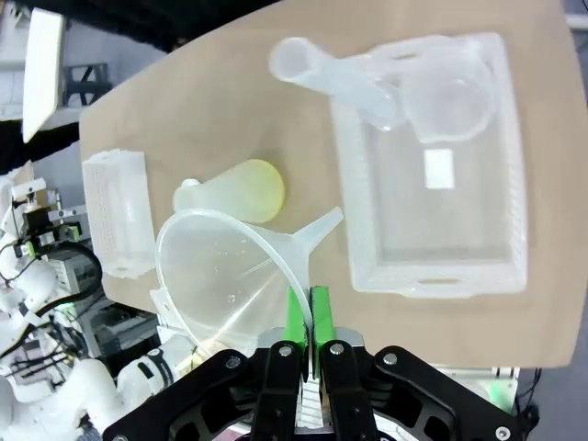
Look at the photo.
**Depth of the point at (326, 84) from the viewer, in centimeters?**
24.4

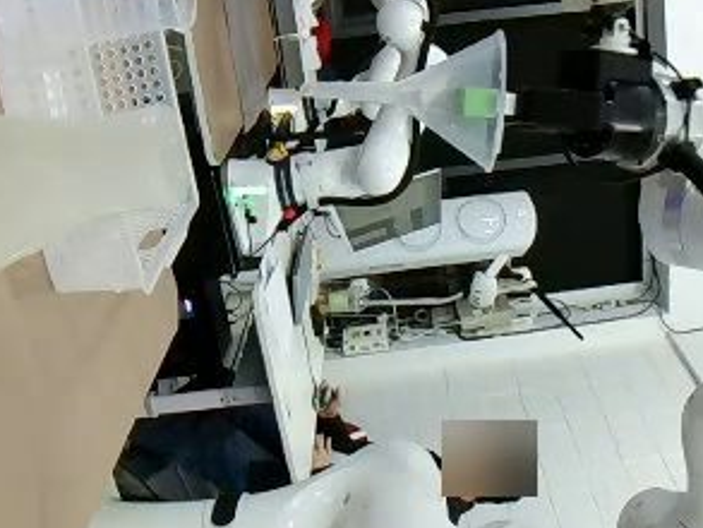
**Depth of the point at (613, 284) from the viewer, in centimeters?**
468.4

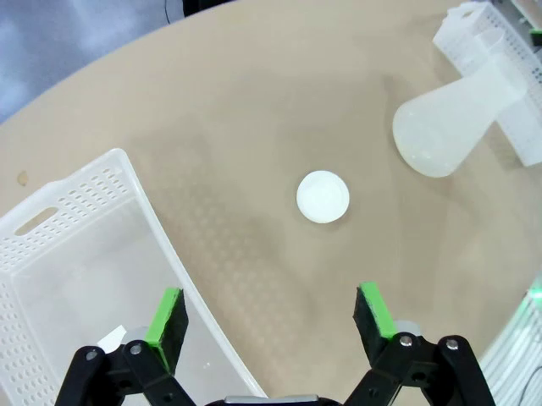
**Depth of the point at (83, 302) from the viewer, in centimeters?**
24.9

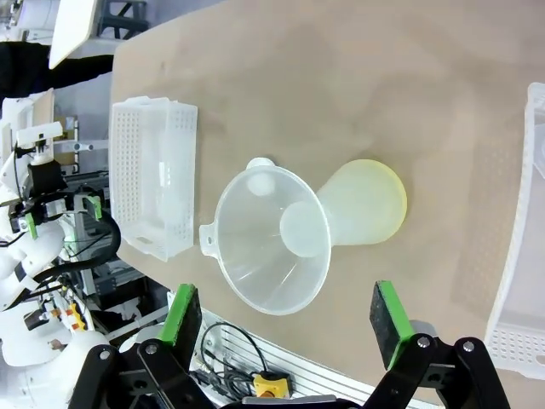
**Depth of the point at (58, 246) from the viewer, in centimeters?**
50.7

